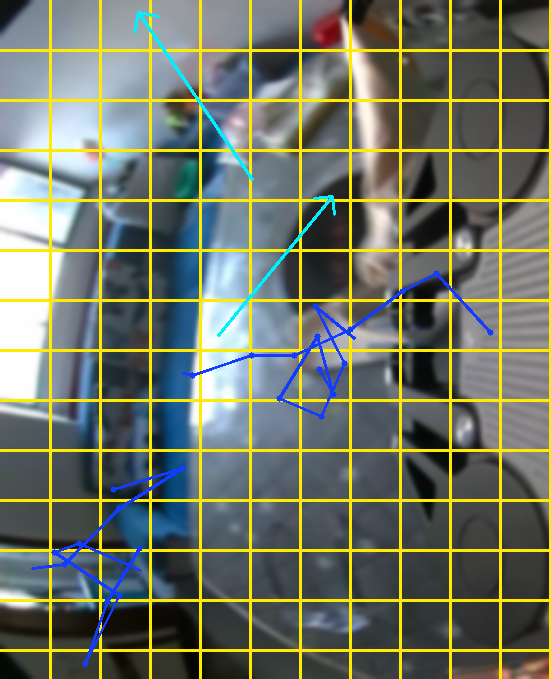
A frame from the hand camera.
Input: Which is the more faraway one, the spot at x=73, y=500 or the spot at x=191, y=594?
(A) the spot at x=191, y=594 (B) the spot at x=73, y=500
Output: A
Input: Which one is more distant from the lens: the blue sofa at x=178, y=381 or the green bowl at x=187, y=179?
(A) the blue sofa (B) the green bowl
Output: B
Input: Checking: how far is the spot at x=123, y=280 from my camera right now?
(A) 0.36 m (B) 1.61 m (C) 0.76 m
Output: B
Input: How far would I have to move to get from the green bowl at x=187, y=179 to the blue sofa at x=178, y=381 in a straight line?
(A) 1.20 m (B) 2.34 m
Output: A
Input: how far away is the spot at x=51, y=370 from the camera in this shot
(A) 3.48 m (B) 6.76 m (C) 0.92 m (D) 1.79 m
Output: D
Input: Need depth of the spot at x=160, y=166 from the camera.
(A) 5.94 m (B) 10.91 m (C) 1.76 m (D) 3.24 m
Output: C
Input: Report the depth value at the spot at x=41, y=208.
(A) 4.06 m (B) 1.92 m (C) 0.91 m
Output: B
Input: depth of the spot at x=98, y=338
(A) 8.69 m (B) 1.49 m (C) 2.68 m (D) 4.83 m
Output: B
